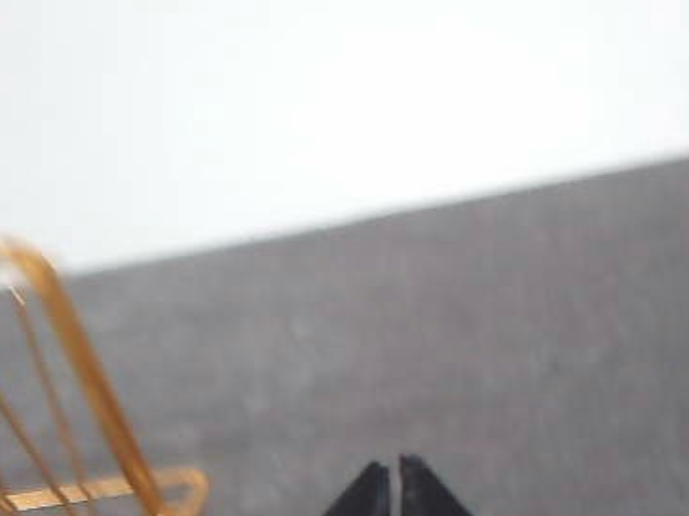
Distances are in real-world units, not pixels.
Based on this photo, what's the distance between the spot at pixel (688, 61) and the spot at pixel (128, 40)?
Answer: Looks like 46.0 cm.
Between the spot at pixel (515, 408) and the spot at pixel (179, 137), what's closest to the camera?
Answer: The spot at pixel (515, 408) is nearer.
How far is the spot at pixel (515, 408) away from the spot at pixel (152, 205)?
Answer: My estimate is 44.6 cm.
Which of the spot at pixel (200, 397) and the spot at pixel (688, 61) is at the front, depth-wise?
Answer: The spot at pixel (200, 397) is nearer.
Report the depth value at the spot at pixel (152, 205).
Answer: Its depth is about 79.6 cm.
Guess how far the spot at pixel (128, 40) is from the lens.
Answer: That's 73.2 cm.
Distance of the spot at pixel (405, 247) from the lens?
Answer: Estimated at 69.6 cm.
